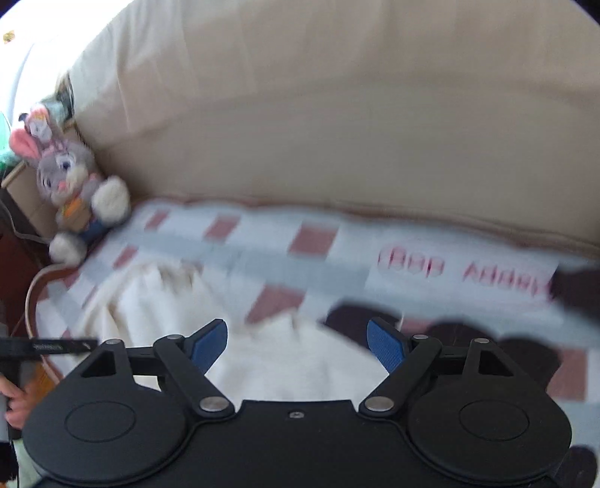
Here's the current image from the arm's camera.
Question: What depth does the camera see the point at (249, 312) at?
(A) 37.1 centimeters
(B) 128.9 centimeters
(C) 240.3 centimeters
(D) 69.1 centimeters
Answer: (A) 37.1 centimeters

Question: Distance, the point at (244, 256) to the point at (249, 312)?
(A) 11.3 centimeters
(B) 8.0 centimeters
(C) 15.9 centimeters
(D) 5.7 centimeters
Answer: (A) 11.3 centimeters

Question: Guess how far the point at (380, 128) is from the lens.
(A) 60.3 centimeters
(B) 33.5 centimeters
(C) 108.5 centimeters
(D) 18.6 centimeters
Answer: (B) 33.5 centimeters

Question: From the camera's point of view, is the point at (299, 83) more than 20 centimeters away?
(A) No
(B) Yes
Answer: (B) Yes

Question: I want to know how far the point at (380, 128) is from the point at (254, 303).
(A) 15.9 centimeters
(B) 29.5 centimeters
Answer: (B) 29.5 centimeters

Question: depth check: the point at (244, 256) vs the point at (173, 385), which is farther
(A) the point at (244, 256)
(B) the point at (173, 385)
Answer: (A) the point at (244, 256)

Question: how far between the point at (299, 83) and the point at (173, 385)
(A) 75.0 centimeters
(B) 271.5 centimeters
(C) 39.4 centimeters
(D) 142.7 centimeters
Answer: (C) 39.4 centimeters

Question: Tell me the distance from the viewpoint to the point at (60, 223).
(A) 101.7 centimeters
(B) 58.5 centimeters
Answer: (B) 58.5 centimeters

